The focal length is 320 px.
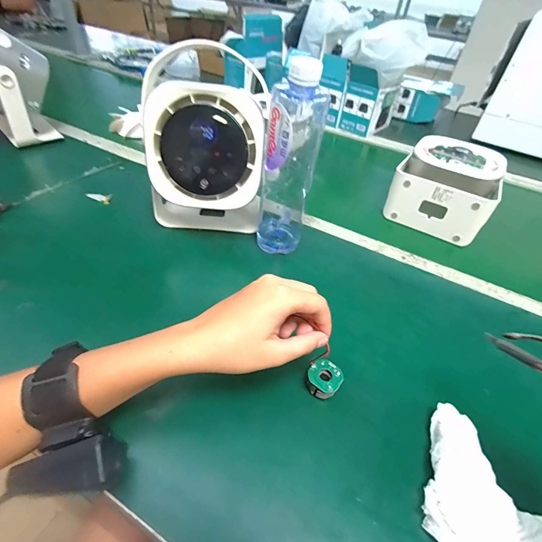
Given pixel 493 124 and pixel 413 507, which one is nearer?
pixel 413 507

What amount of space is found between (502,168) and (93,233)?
25.77 inches

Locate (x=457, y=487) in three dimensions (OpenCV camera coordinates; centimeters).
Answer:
(14.0, 16.1, 24.0)

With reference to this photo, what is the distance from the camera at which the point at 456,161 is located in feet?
1.727

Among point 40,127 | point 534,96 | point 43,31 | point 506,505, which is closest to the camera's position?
point 506,505

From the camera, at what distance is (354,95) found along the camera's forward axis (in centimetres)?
79.2

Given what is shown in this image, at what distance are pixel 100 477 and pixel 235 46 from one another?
986 millimetres

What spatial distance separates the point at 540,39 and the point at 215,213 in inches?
31.80

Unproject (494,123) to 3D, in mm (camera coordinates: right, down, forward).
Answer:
(565, -373, 813)

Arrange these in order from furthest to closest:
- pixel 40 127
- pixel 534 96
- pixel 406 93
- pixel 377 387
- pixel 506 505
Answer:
pixel 406 93 > pixel 534 96 > pixel 40 127 > pixel 377 387 > pixel 506 505

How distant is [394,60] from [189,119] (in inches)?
22.93

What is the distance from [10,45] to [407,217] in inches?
28.64

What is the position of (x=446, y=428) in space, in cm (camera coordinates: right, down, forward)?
(14.8, 13.3, 27.2)

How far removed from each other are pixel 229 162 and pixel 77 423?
30.6 cm

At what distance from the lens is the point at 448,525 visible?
0.228 m

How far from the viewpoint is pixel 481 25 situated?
6.523 feet

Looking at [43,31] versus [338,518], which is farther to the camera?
[43,31]

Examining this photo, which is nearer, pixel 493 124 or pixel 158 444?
pixel 158 444

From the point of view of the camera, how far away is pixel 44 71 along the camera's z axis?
0.584 metres

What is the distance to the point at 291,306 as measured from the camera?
0.243 m

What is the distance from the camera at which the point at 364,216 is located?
0.924 m

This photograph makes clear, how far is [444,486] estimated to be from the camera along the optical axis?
243 millimetres

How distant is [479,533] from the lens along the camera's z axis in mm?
219
